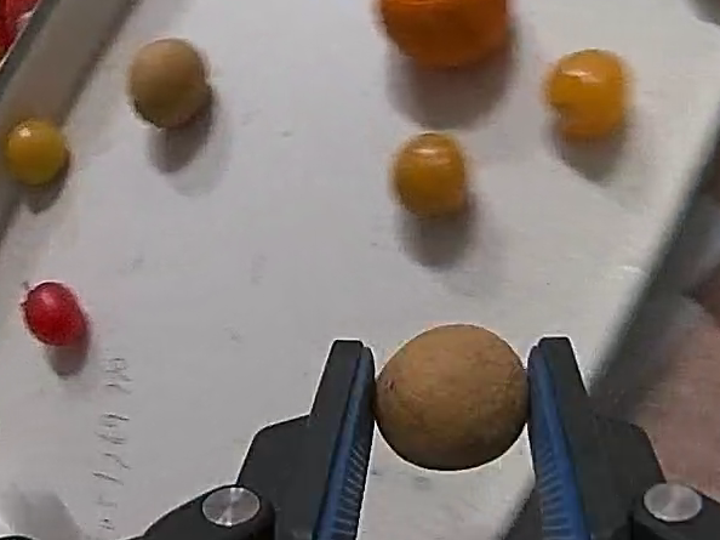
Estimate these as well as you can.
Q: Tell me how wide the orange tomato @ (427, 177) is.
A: About 0.019m.
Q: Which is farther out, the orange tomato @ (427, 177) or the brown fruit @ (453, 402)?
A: The orange tomato.
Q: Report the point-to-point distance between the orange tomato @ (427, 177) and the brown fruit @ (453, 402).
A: About 0.080m.
